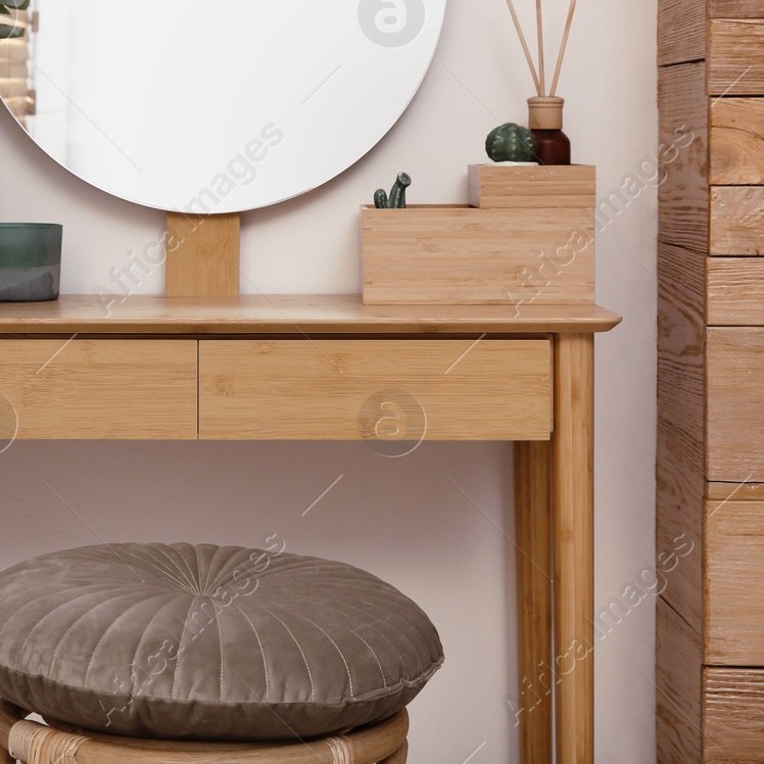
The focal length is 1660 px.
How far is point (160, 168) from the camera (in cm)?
198.0
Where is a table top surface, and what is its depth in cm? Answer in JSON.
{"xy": [192, 315], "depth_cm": 171.2}
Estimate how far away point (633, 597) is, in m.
1.994
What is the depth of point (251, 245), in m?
2.000
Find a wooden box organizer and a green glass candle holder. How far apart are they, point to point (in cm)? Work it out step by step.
Wooden box organizer: pixel (489, 241), depth ≈ 179.3 cm
Green glass candle holder: pixel (10, 261), depth ≈ 181.6 cm
Offset across the image ≈ 52.1 cm
Depth offset = 181.6 - 179.3 = 2.3 cm
Straight-line distance = √(offset across the image² + depth offset²) = √(52.1² + 2.3²) = 52.2 cm
